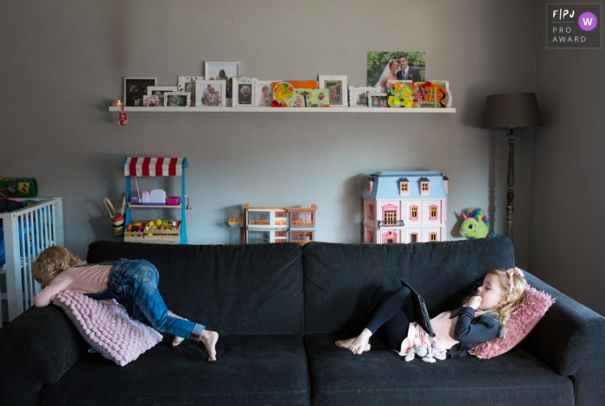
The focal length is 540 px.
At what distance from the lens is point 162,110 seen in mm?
3898

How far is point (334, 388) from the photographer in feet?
6.61

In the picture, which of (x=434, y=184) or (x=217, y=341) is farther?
(x=434, y=184)

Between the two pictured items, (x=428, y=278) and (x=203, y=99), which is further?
(x=203, y=99)

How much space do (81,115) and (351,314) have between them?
266 centimetres

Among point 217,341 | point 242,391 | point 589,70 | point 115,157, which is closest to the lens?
point 242,391

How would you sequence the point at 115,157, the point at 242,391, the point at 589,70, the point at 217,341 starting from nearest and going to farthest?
the point at 242,391
the point at 217,341
the point at 589,70
the point at 115,157

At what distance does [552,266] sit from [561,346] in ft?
6.47

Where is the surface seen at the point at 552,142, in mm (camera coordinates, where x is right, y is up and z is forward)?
(1796, 434, 3885)

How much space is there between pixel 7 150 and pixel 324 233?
8.01 feet

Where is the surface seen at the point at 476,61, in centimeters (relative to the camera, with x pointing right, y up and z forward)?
(133, 107, 412)

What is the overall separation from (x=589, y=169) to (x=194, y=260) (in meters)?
2.56

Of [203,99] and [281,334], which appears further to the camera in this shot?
[203,99]

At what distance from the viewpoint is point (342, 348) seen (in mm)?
2311

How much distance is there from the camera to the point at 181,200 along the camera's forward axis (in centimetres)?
393

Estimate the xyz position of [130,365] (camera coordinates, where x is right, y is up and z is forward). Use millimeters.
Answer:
(-675, -639, 2129)

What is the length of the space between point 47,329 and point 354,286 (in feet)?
4.27

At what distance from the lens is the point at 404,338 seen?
7.54 feet

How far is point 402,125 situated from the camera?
13.6 ft

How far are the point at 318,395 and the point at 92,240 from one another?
2695mm

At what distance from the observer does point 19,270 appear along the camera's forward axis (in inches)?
131

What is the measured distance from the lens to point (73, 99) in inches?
157

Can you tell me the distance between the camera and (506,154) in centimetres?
419
